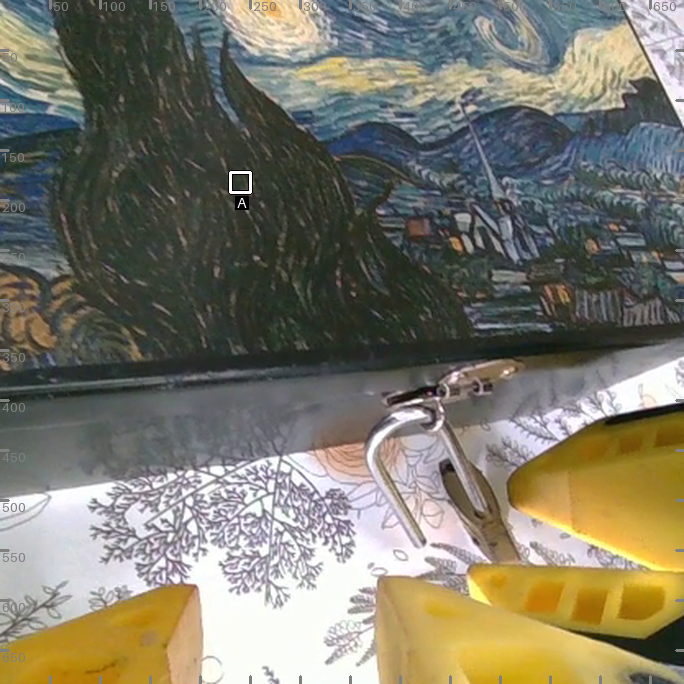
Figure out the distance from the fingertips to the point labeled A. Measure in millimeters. Close to 82mm.
